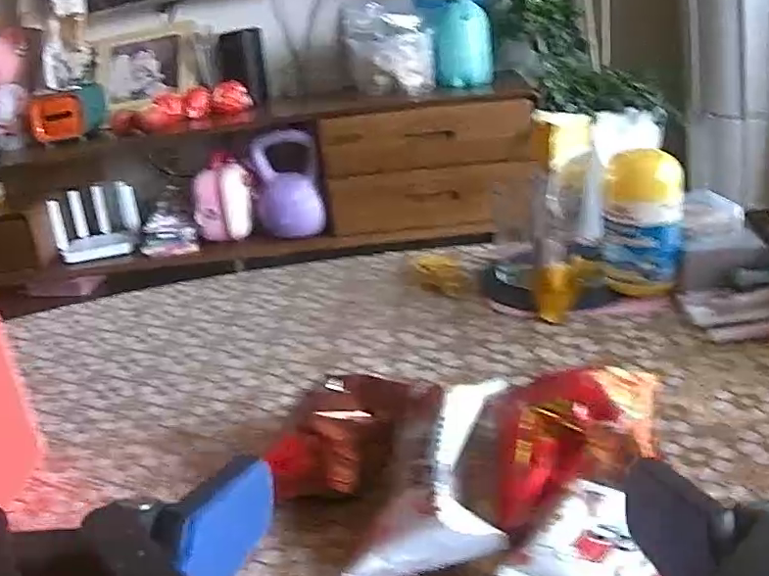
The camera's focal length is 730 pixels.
[request] Quick check: is the yellow-lidded bottle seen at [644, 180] less than 0.04m wide? Answer yes or no.
[reply] No
[request] In which horizontal direction must the yellow-lidded bottle be translated to be centred in the frame?
[reply] Left
